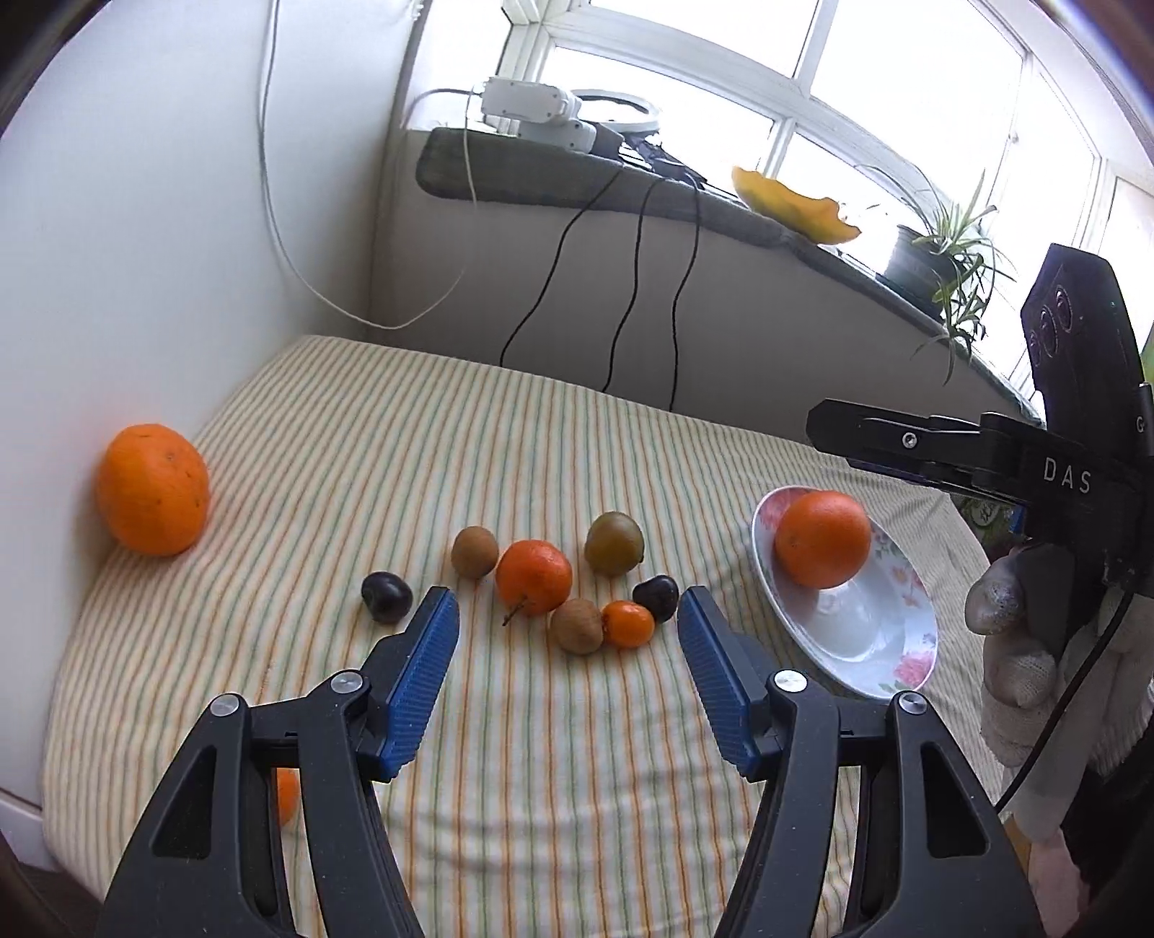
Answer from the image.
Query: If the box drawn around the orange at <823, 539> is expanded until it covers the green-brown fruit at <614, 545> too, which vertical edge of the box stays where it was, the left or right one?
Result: Right.
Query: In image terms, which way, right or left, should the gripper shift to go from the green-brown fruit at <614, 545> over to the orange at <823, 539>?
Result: Right.
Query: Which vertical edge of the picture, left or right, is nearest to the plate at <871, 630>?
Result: Right.
